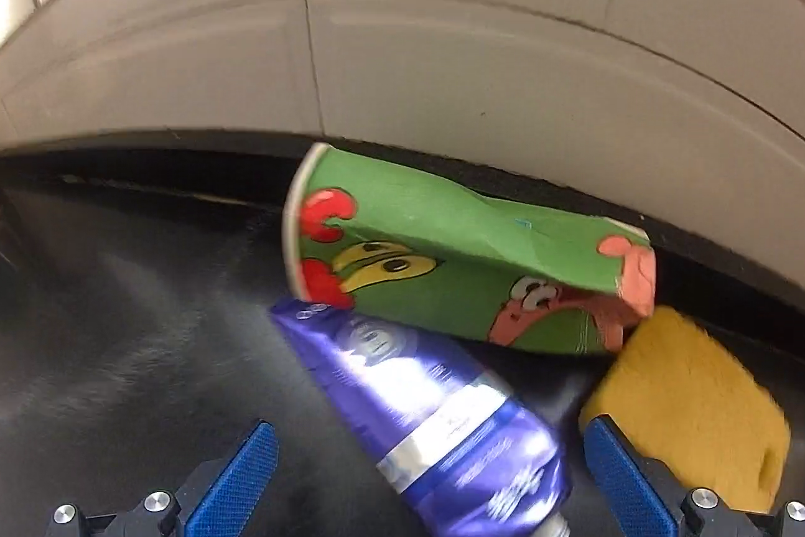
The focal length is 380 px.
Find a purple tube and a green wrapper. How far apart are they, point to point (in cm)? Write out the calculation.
Purple tube: at (479, 466), depth ~ 12.1 cm
Green wrapper: at (379, 239), depth ~ 12.4 cm
Difference across the image ~ 8.3 cm
Depth difference = 12.4 - 12.1 = 0.3 cm
Distance = sqrt(difference across the image**2 + depth difference**2) = sqrt(8.3**2 + 0.3**2) = 8.3 cm
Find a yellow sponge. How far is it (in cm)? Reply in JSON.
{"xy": [690, 407], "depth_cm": 12.2}
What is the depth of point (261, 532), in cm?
12.0
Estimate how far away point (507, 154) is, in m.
0.156
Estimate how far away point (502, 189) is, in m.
0.162
